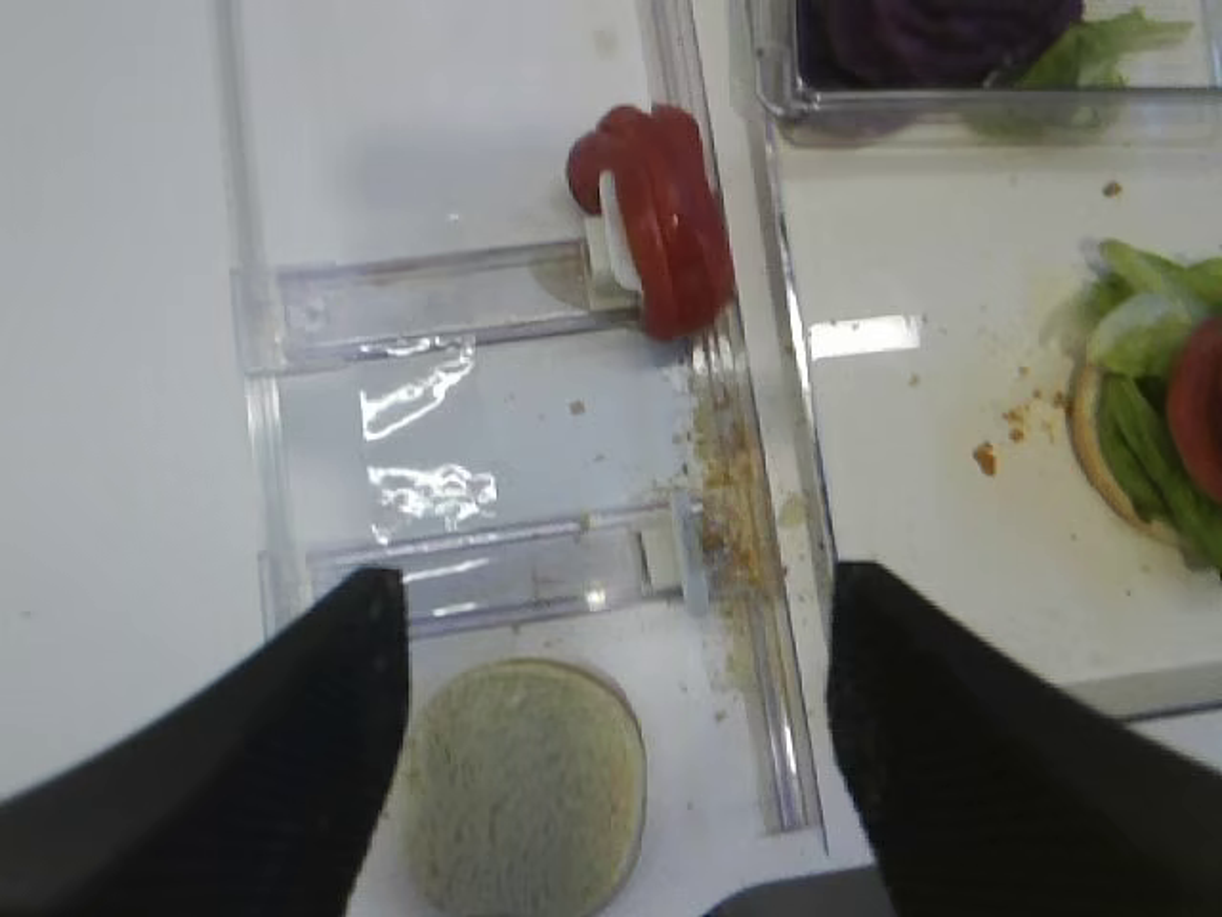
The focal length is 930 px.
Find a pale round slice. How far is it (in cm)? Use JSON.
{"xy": [520, 786], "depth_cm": 31.9}
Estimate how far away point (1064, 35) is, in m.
0.339
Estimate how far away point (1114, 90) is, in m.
0.356
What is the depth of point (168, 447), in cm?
34.3
